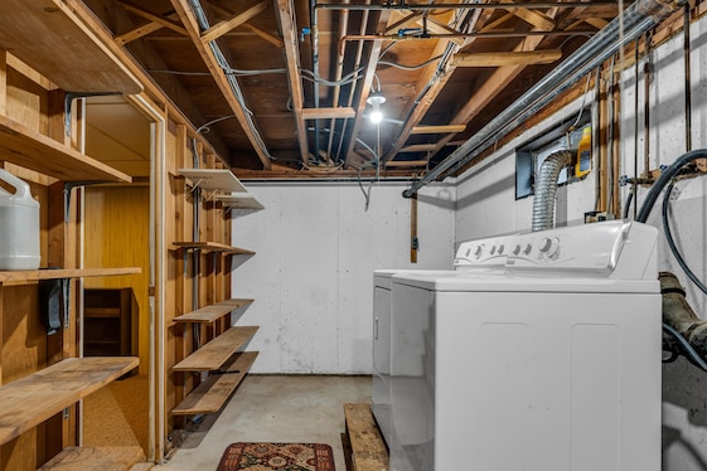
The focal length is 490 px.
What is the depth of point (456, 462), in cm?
131.5
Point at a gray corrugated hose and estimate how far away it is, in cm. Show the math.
Location: (548, 189)
Opposite edges: (536, 231), (560, 150)
Apparent size = √((560 - 536)² + (231 - 150)²) = 84 px
True size ≈ 37.9 cm
Distance = focal length · true size / apparent size = 490 · 37.9 / 84 = 221.1 cm
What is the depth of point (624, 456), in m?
1.317
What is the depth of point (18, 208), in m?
1.426
